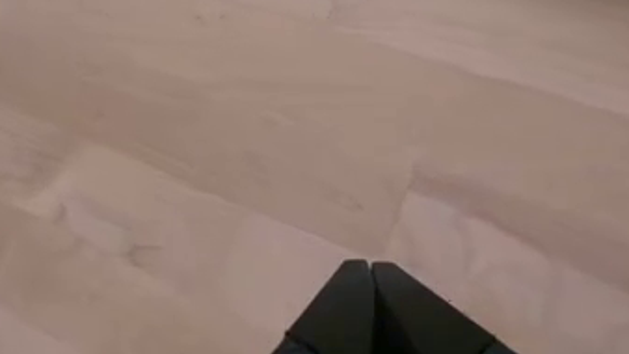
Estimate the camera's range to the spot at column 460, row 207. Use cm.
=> about 25.7 cm
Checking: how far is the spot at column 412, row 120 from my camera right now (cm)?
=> about 27.3 cm
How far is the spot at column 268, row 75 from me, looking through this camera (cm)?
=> about 29.8 cm
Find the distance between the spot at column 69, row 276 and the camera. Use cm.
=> about 29.8 cm
